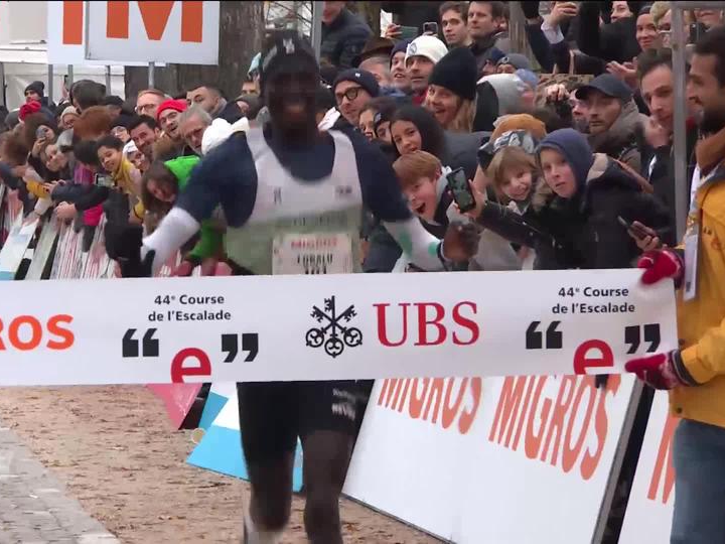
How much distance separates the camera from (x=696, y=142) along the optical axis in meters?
9.81

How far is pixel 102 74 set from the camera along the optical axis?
10.9 m

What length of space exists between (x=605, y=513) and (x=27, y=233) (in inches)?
90.9

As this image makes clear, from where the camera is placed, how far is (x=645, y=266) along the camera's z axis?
986 cm

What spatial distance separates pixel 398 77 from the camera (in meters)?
13.4

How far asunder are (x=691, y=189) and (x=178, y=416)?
9719 mm

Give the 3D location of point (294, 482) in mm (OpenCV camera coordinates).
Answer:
(-331, 1022, 15682)

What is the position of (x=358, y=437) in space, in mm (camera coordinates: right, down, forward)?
(-17, 794, 15432)

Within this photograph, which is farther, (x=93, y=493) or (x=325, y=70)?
(x=93, y=493)

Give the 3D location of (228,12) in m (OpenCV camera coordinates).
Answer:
(-0.39, -0.76, 9.42)

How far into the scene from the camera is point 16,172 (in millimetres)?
11499

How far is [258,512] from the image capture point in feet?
37.2

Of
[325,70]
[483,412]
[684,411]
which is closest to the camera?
[684,411]

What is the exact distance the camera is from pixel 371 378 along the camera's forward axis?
1007cm

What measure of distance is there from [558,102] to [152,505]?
273 cm

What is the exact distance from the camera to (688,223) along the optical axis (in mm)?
9564

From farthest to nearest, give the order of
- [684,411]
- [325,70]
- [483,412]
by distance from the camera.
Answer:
1. [483,412]
2. [325,70]
3. [684,411]

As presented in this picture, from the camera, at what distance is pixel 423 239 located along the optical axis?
10.6 m

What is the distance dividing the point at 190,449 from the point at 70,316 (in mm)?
8015

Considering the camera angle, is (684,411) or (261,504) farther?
(261,504)

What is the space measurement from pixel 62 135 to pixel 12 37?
192 centimetres

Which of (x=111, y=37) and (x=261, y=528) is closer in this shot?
(x=111, y=37)

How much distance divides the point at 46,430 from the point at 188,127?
25.0 feet
